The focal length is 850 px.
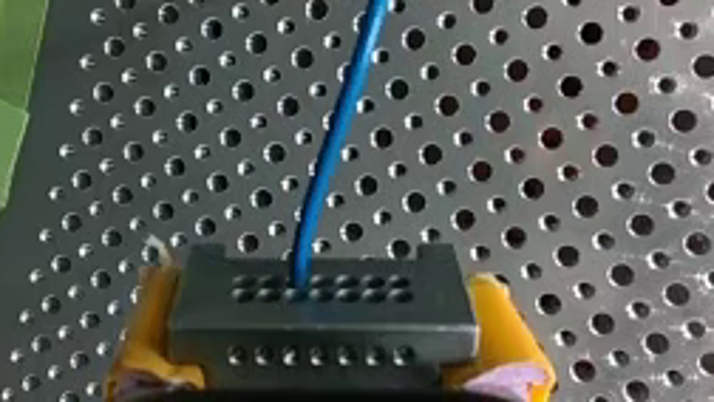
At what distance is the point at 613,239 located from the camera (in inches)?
12.68

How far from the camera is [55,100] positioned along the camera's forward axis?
14.24 inches

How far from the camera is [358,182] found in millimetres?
339

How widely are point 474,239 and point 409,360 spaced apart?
0.724 ft

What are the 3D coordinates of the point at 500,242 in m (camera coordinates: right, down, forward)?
(0.055, 0.016, 0.331)

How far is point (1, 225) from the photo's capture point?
378mm

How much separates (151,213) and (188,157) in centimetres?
3.1

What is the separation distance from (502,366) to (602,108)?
0.719 feet

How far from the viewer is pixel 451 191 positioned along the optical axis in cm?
33.6

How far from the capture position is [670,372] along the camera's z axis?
32.8cm

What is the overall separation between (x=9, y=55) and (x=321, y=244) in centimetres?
15.9

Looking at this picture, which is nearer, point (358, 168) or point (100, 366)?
point (358, 168)

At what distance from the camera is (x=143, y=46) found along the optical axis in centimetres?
34.9

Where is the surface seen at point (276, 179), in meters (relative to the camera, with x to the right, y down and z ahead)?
(-0.033, -0.009, 0.346)

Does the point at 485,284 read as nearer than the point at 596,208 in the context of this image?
Yes

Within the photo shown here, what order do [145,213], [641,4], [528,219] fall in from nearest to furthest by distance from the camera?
1. [641,4]
2. [528,219]
3. [145,213]

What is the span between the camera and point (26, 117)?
0.366m

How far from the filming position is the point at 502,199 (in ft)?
1.090

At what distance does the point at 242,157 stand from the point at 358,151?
0.158 feet

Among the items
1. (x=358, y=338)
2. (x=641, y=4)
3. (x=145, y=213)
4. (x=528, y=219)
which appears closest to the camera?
(x=358, y=338)

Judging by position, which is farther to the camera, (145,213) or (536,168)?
(145,213)

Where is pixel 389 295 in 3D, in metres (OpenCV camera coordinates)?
(0.004, 0.013, 0.118)

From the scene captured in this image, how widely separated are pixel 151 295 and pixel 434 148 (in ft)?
0.722
